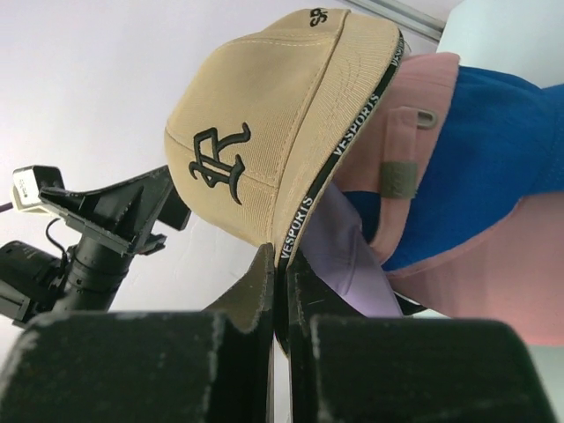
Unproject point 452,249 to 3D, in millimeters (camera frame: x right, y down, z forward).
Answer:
(105, 23, 217)

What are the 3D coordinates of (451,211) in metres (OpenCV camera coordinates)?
(0.098, -0.001, 0.203)

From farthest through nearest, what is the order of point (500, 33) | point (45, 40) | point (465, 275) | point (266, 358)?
point (45, 40), point (500, 33), point (465, 275), point (266, 358)

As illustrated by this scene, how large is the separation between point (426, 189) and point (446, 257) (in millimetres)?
58

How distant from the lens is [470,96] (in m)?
0.207

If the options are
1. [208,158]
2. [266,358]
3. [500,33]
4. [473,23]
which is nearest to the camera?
[266,358]

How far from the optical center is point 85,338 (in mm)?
33

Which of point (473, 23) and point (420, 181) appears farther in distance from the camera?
point (473, 23)

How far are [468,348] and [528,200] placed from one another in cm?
22.6

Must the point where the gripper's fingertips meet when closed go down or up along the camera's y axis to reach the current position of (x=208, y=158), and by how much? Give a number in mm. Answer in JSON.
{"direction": "up", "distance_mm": 42}

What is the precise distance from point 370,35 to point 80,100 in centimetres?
68.6

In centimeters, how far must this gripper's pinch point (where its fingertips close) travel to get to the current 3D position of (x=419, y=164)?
9.9

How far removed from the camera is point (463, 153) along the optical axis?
0.655ft

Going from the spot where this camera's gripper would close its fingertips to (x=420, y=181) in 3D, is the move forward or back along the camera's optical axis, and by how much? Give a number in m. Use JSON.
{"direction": "forward", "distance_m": 0.052}

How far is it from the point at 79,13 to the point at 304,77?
700 millimetres

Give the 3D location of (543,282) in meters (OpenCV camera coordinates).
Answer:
(0.159, 0.042, 0.210)

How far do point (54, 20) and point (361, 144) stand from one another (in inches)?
27.58

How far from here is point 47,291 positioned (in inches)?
14.19

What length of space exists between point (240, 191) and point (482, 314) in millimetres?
193

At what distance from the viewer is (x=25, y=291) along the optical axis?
35.0 cm

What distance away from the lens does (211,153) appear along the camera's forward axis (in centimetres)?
15.6

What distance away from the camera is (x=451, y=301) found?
0.804ft

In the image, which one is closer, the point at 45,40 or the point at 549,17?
the point at 549,17

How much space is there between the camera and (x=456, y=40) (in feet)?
1.900

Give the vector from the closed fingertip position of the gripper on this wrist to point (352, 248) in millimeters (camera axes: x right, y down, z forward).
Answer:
(43, 5, 71)

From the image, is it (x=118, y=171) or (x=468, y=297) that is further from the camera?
(x=118, y=171)

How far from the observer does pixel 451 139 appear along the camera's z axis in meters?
0.201
